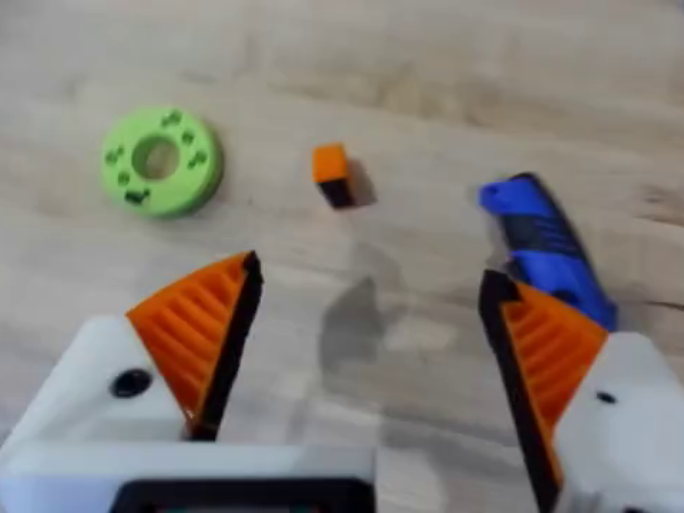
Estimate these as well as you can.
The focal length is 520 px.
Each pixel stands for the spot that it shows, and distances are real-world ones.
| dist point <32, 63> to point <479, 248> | 394 millimeters |
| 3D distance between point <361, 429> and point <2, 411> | 270 millimeters |
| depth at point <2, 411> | 403 millimeters |
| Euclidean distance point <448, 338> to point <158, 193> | 237 millimeters |
